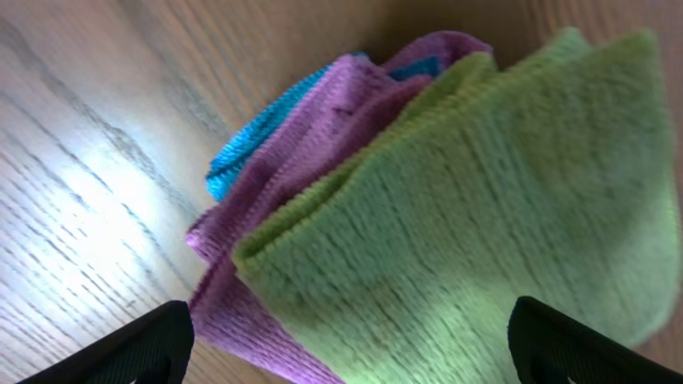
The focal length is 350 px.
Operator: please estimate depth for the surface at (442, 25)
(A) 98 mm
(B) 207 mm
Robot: B
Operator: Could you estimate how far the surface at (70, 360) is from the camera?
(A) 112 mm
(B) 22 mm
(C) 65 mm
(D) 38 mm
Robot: C
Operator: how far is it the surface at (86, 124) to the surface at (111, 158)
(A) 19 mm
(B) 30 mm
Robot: A
